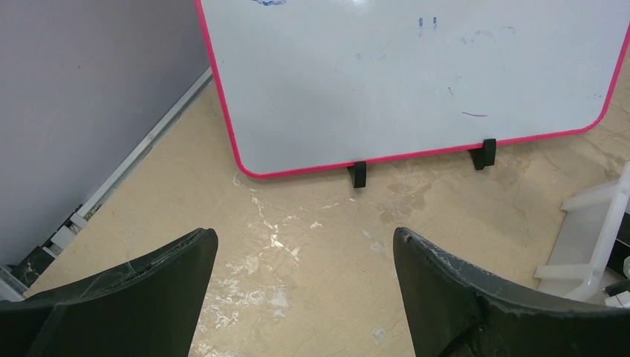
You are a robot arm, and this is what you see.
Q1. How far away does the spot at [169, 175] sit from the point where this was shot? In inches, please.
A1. 14.9 in.

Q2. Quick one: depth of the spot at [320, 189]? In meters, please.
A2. It's about 0.378 m away.

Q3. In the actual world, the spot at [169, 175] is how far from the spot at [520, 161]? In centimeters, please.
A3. approx 42.9 cm

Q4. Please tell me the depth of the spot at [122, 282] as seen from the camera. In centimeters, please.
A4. About 8.1 cm.

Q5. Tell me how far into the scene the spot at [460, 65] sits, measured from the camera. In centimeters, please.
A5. Close to 31.8 cm.

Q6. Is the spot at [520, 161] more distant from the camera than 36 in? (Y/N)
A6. N

